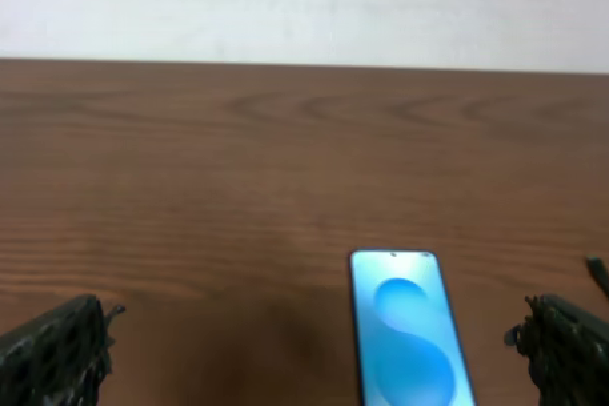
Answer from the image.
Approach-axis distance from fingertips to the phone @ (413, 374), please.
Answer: Close to 13.0 centimeters.
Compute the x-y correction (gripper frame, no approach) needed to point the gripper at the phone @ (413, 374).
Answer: Shift 6.9 centimeters right and 18.4 centimeters down.
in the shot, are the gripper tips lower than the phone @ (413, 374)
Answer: No.
